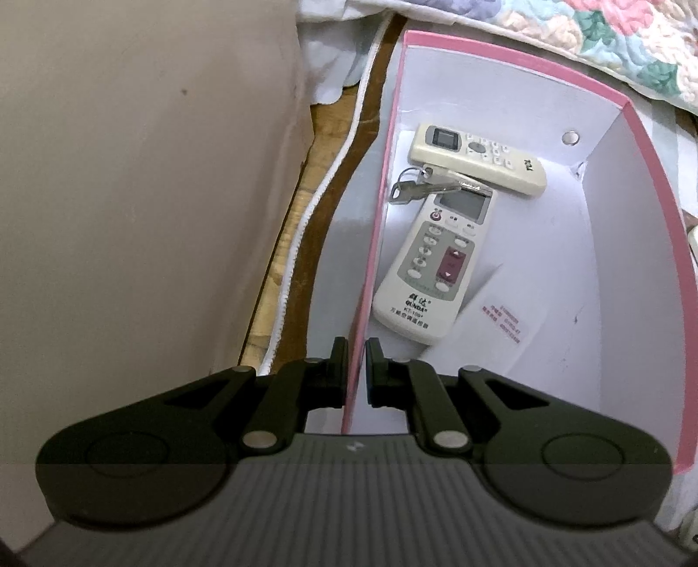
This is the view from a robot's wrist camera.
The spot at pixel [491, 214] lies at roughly 25.0 cm from the camera.
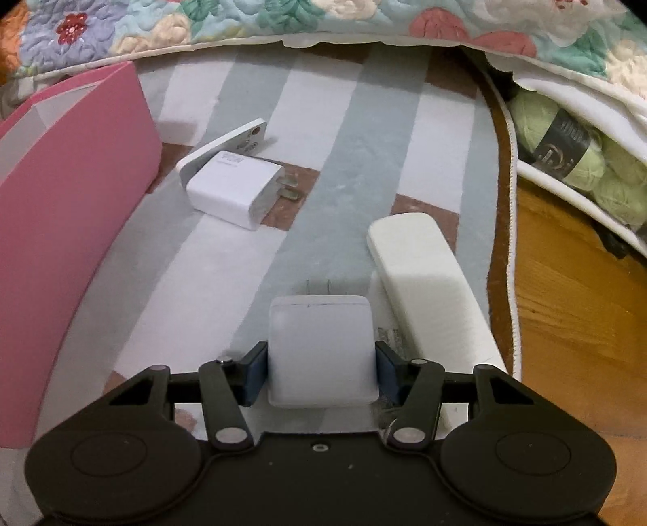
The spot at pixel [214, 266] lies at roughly 19.2 cm from the camera.
